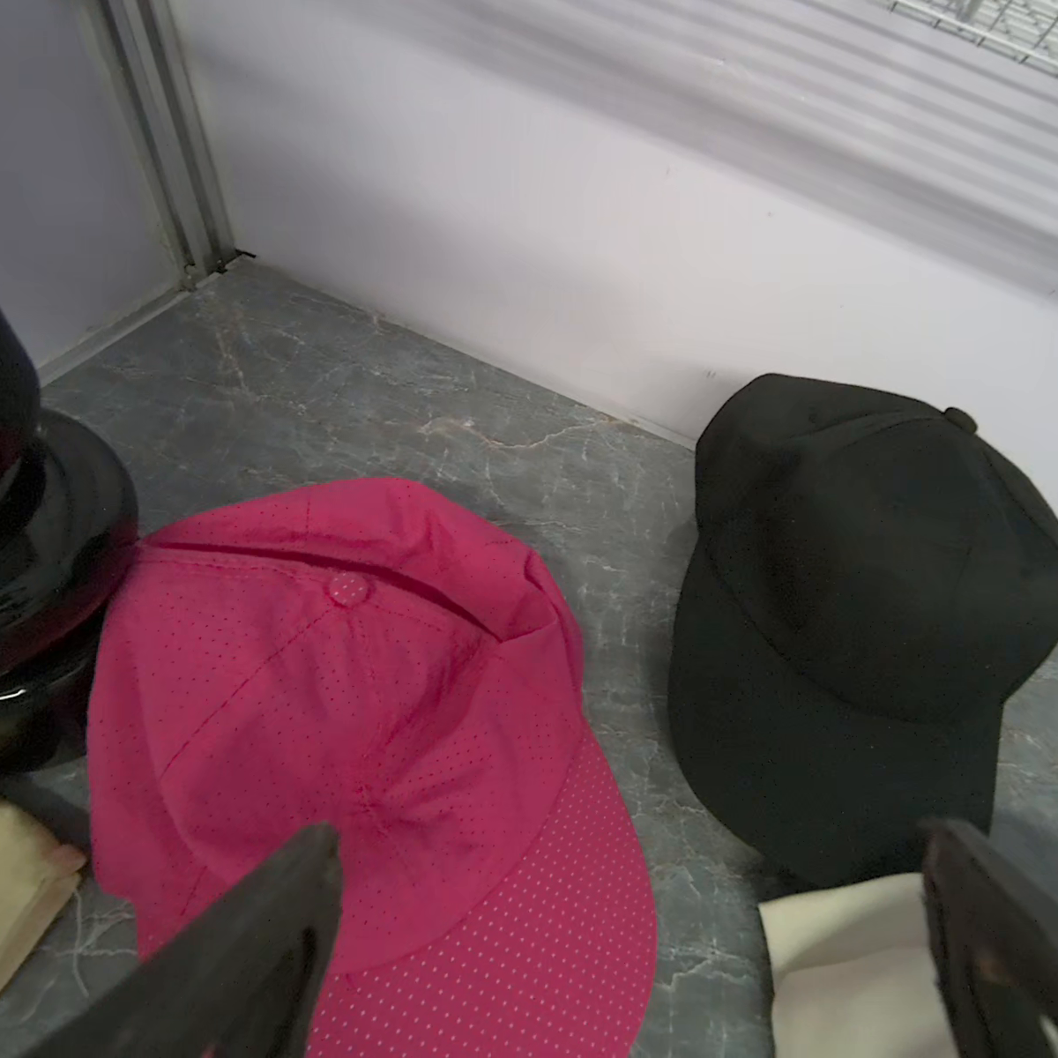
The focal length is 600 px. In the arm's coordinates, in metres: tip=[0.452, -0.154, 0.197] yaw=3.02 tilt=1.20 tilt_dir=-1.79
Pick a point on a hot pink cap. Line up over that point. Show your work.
Hot pink cap: at (351, 695)
Going straight down, the gripper lands at: (505, 983)
Gap right in the picture ≈ -0.076 m
Gap up in the picture ≈ 0.085 m
Picture right, in the arm's axes = (cos(yaw), sin(yaw)) = (cos(3.02), sin(3.02)) = (-0.993, 0.121)
Picture up, in the arm's axes = (-sin(yaw), cos(yaw)) = (-0.121, -0.993)
Move = gap right × picture right + gap up × picture up = -0.076 × (-0.993, 0.121) + 0.085 × (-0.121, -0.993) = (0.065, -0.094) m
Target = tip + move = (0.452, -0.154) + (0.065, -0.094) = (0.517, -0.248) m
Distance to move = √(0.065² + (-0.094)²) = 0.114 m
Already lined up (within 0.02 m)? 0.114 ≥ 0.02, so no
